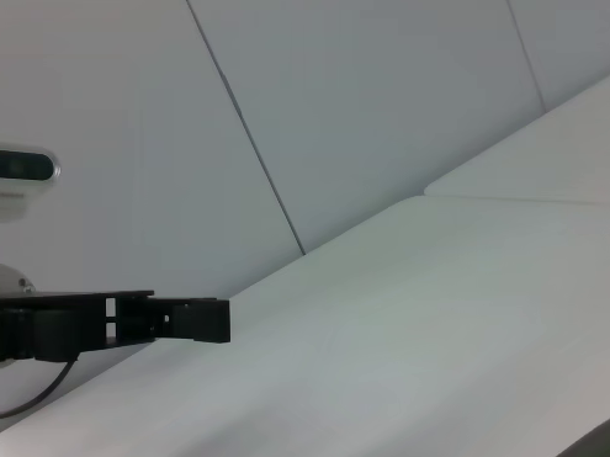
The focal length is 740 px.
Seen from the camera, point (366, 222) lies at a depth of 932 millimetres.
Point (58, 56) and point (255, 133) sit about 239 millimetres from each other.
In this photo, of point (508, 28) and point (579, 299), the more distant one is point (508, 28).
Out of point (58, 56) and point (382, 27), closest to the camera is point (58, 56).
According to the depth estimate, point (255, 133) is 902 millimetres from the camera.
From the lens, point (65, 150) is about 823 millimetres away.
